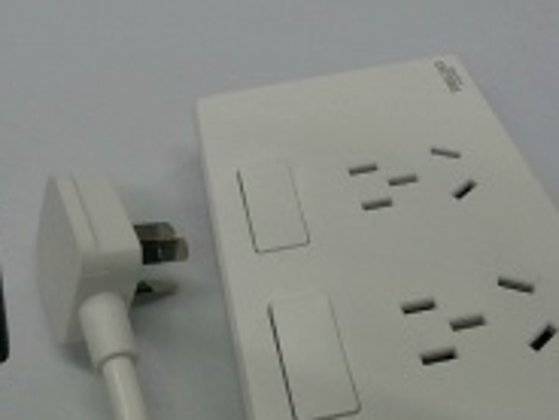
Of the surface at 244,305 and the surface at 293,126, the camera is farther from the surface at 293,126.
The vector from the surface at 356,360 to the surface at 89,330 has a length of 0.062m.
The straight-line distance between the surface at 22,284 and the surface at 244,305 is 0.076m.
